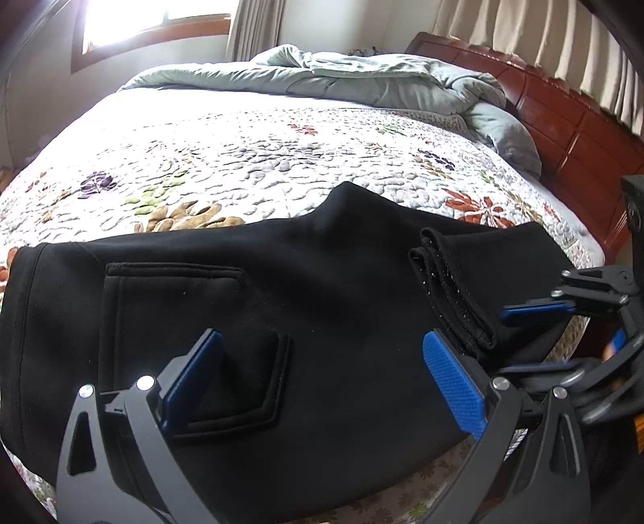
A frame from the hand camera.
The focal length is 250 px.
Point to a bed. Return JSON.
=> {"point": [261, 161]}
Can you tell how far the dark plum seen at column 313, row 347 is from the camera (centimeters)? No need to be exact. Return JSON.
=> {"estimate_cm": null}
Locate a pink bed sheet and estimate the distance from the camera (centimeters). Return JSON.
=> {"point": null, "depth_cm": null}
